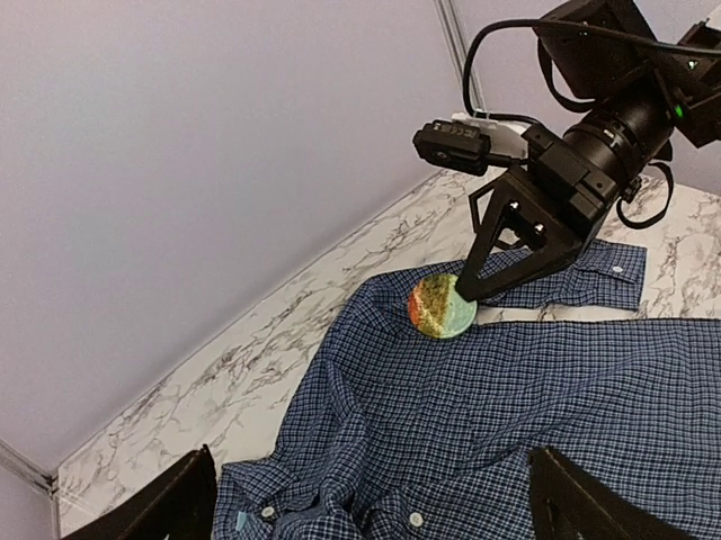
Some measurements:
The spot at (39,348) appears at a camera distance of 44.1 centimetres.
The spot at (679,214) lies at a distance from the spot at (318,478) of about 59.7 centimetres.
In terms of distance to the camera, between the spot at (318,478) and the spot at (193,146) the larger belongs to the spot at (193,146).
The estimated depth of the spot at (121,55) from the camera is 39.6 centimetres.
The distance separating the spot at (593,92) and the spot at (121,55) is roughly 56.8 centimetres.
